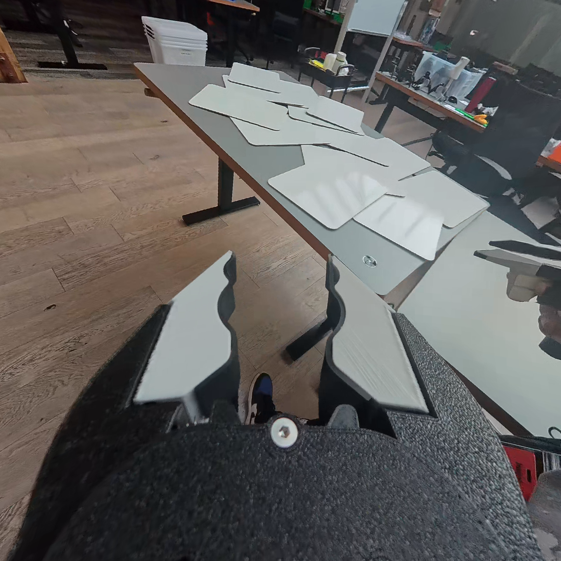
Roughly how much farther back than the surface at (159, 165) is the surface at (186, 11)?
approx. 1.62 m
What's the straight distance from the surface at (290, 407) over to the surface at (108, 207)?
approx. 1.52 m
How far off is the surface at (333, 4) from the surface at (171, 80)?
approx. 5.01 m
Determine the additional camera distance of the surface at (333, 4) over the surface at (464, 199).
approx. 3.05 m
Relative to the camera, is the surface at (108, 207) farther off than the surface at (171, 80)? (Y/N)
Y
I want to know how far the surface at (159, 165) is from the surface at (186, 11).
approx. 3.45 m
